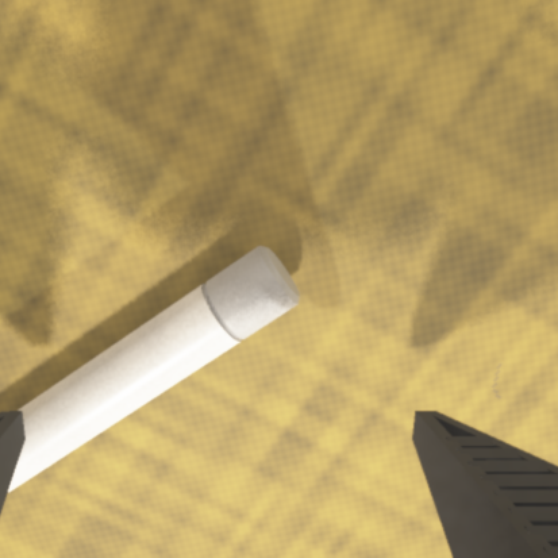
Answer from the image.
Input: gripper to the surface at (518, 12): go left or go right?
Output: Right
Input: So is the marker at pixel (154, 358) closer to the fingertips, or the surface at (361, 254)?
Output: The marker at pixel (154, 358)
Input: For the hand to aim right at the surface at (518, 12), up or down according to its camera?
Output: Up
